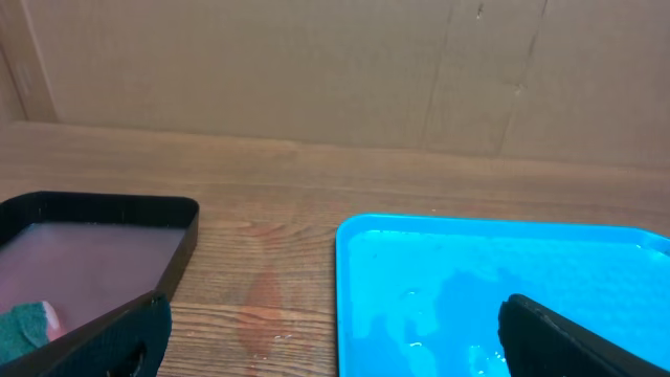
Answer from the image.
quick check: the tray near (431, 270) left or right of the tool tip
Right.
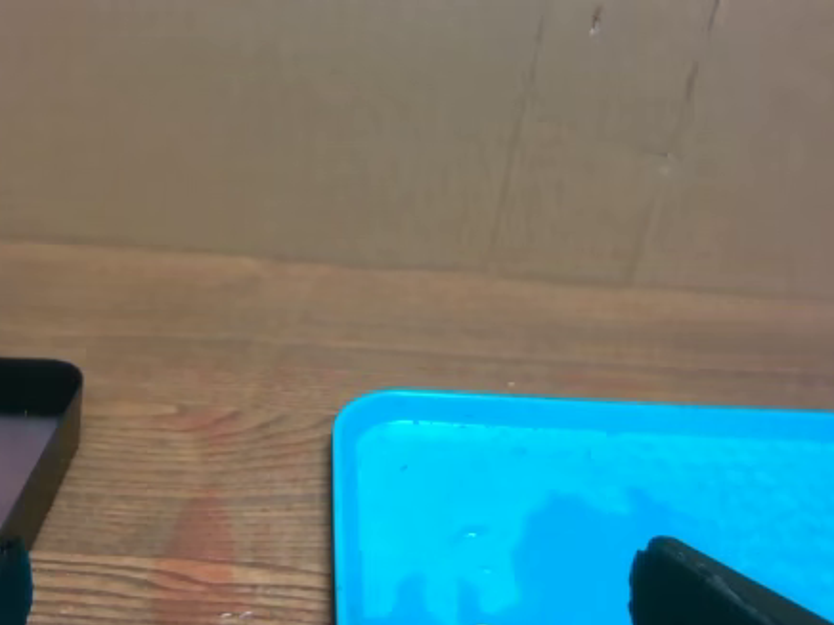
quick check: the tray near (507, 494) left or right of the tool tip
Right.
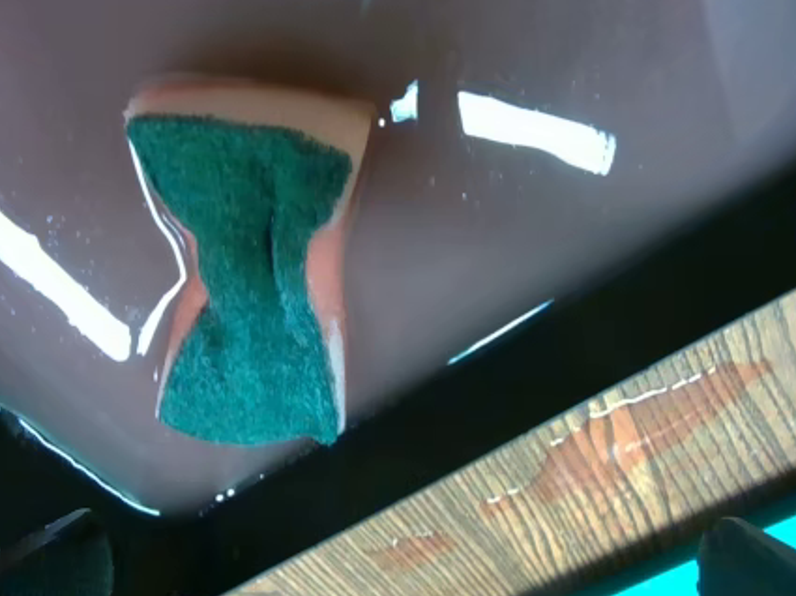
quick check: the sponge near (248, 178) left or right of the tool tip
Left.
